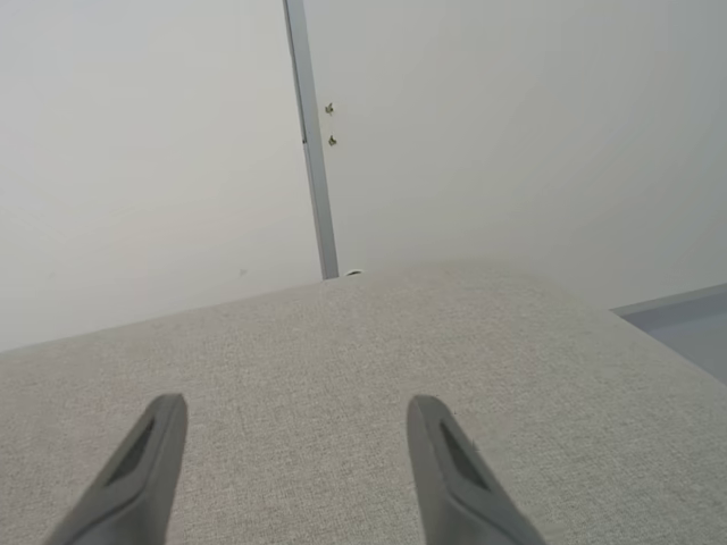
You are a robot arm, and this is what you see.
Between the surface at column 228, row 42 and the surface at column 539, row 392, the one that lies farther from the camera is the surface at column 228, row 42.
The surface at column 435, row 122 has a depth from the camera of 31.4 inches.
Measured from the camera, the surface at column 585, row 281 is 38.9 inches away.
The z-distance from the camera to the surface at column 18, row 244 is 23.4 inches.
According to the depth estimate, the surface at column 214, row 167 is 25.4 inches from the camera.
